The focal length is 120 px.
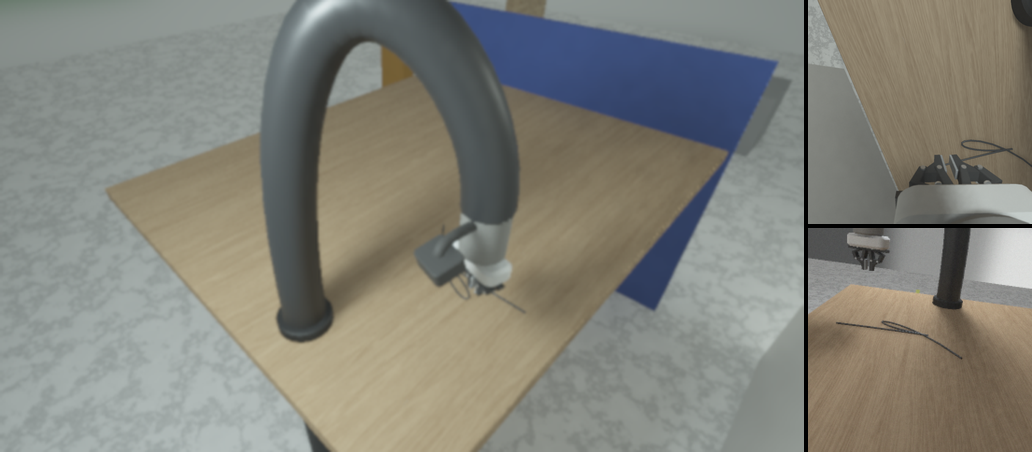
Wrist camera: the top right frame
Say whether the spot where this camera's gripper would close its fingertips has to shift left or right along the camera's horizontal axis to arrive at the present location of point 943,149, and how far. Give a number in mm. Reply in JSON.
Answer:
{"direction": "right", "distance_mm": 20}

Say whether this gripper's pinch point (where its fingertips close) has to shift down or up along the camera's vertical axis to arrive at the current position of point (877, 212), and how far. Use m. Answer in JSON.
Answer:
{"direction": "down", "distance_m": 0.535}

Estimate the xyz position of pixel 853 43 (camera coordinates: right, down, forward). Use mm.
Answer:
(-103, -107, 181)

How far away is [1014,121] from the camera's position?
0.231 m

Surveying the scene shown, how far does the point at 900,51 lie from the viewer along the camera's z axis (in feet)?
0.613

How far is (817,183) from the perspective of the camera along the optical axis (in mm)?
397

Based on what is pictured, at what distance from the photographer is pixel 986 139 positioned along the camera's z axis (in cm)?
23.9

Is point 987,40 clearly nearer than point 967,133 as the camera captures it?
Yes

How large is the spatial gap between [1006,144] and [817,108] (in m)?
0.652

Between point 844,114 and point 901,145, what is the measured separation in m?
0.543

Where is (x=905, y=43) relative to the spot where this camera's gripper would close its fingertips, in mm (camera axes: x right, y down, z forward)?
(-52, -160, 54)

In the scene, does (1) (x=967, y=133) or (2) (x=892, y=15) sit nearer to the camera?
(2) (x=892, y=15)

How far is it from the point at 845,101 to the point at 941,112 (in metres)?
0.647

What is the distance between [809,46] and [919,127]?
0.919 meters

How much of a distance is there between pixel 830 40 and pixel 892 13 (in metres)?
0.772

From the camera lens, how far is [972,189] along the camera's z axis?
7.1cm

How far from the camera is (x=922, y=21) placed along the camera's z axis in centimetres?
17.7

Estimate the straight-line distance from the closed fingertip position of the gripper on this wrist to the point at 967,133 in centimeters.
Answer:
12.4

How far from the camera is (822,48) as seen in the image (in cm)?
70.5

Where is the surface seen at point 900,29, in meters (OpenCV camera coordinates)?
(-0.030, -0.127, 0.179)

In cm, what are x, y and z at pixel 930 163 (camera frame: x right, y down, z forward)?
(2.4, 11.0, 24.9)

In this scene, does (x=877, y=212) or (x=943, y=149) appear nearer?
(x=943, y=149)

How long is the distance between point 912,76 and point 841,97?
612 mm

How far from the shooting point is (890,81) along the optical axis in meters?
0.199

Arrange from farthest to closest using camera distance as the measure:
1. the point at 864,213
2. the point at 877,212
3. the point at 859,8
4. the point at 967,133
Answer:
the point at 877,212
the point at 864,213
the point at 967,133
the point at 859,8

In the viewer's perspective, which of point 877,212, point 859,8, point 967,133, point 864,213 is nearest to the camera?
point 859,8

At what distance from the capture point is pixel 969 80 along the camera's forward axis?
0.205m
